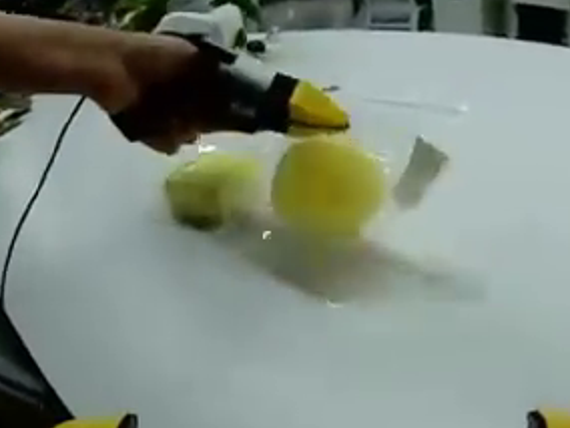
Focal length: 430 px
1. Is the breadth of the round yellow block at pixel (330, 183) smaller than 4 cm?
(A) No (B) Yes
A
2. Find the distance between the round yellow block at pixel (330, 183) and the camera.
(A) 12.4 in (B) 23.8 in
A
